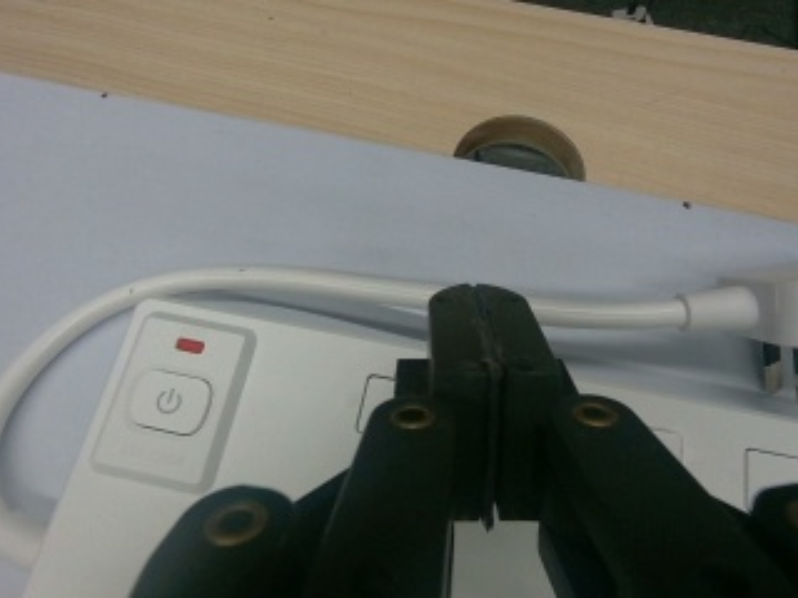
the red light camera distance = 12.9 centimetres
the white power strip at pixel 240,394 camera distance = 12.7 centimetres
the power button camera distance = 12.5 centimetres
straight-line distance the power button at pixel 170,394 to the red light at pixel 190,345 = 1.2 centimetres
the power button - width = 1.2 centimetres
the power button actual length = 1.8 centimetres
